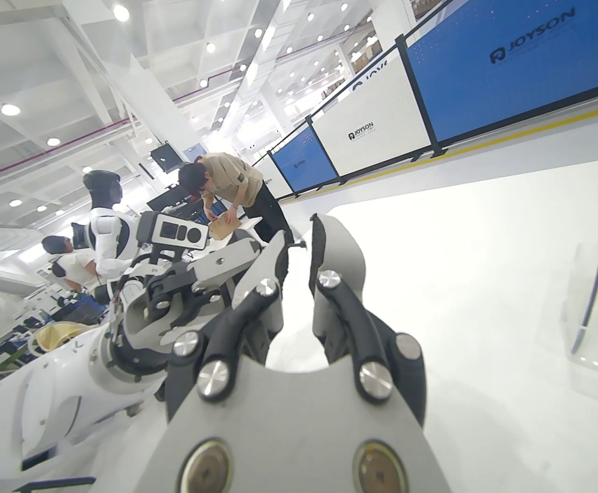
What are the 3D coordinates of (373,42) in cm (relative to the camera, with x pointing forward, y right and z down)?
(537.4, 181.6, -500.0)

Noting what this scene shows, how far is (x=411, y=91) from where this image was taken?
1.969m

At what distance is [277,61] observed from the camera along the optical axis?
532.9 cm

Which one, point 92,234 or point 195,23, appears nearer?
point 92,234

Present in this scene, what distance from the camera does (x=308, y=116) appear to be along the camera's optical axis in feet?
9.201

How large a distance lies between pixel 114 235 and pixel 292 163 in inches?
110.13

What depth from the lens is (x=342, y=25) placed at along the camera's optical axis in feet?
17.697

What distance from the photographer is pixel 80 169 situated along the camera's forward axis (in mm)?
4840

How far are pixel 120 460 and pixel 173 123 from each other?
4943mm

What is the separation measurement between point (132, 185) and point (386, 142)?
17.356ft

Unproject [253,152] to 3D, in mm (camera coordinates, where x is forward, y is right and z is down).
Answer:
(5819, -1345, -2345)

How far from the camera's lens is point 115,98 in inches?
170.37

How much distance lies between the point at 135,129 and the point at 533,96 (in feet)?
21.434

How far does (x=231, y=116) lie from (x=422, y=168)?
5351mm

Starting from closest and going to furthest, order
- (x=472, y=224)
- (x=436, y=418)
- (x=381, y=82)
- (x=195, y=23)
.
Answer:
(x=436, y=418) < (x=472, y=224) < (x=381, y=82) < (x=195, y=23)

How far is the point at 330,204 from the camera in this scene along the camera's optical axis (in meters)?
2.746

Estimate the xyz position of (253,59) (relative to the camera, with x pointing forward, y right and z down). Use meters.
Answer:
(5.157, -1.216, -4.384)

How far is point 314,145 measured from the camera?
119.46 inches

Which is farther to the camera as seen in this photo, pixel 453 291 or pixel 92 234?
pixel 92 234

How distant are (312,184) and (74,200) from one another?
5.832 meters

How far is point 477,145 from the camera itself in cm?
184.4

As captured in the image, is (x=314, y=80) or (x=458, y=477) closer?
(x=458, y=477)

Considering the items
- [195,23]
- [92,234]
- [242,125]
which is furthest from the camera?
[242,125]
